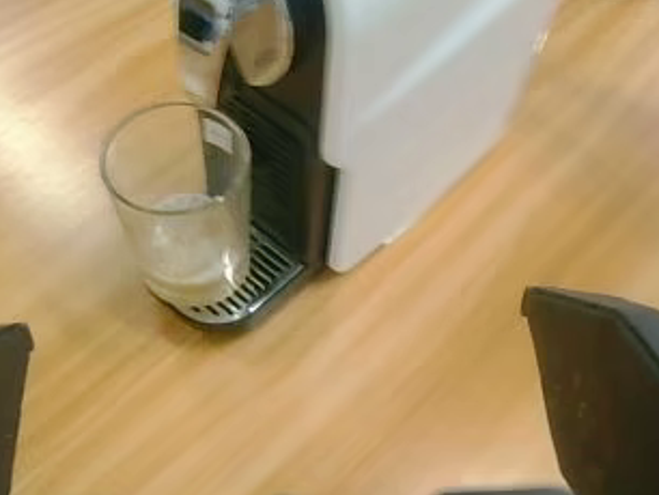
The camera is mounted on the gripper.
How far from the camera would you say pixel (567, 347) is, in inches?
4.3
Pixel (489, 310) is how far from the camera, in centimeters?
41.0
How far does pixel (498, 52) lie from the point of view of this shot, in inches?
15.4
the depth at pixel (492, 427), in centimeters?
36.1
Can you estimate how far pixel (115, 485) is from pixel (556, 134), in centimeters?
39.9
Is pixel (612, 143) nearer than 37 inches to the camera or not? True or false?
true
